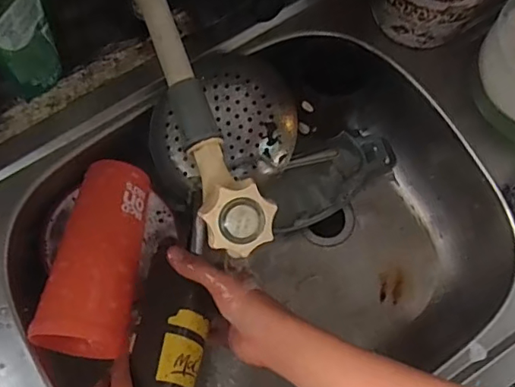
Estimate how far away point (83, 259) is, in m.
0.479
